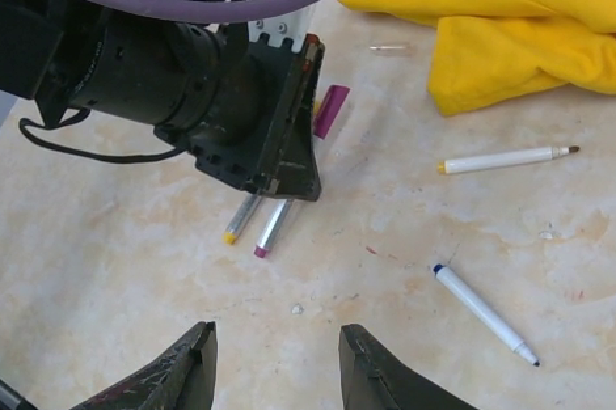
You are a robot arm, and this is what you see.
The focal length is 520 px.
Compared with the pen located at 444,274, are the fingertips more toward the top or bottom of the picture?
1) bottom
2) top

1)

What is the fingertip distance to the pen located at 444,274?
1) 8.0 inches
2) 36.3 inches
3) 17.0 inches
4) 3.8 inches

1)

